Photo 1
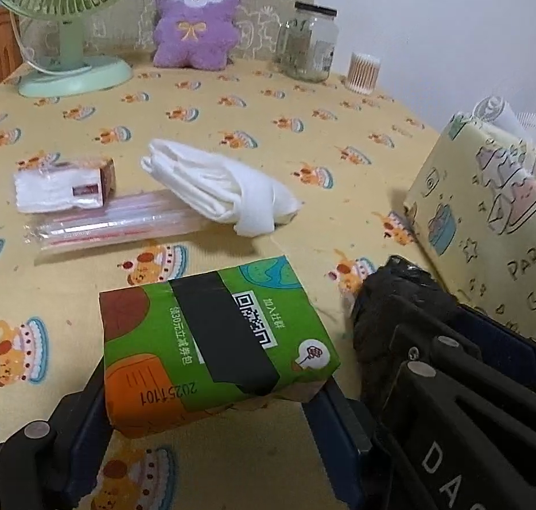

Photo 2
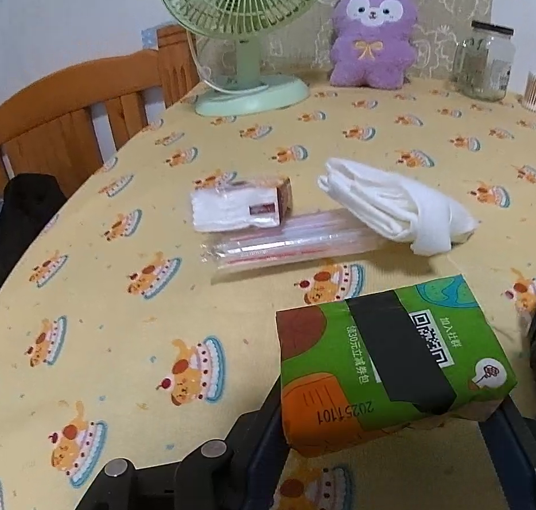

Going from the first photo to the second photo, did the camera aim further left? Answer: Yes
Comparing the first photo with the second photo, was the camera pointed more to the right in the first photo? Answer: Yes
